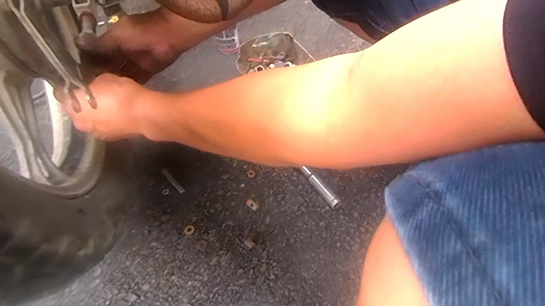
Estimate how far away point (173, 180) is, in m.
0.582
